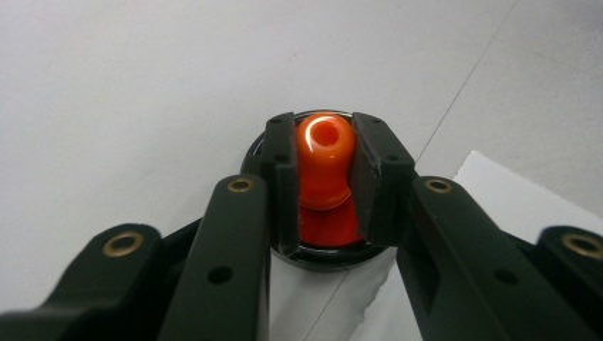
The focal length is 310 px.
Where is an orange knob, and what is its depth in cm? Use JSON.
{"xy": [324, 137], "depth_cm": 10.6}
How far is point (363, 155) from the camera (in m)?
0.093
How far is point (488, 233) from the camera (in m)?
0.061
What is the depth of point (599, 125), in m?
0.148
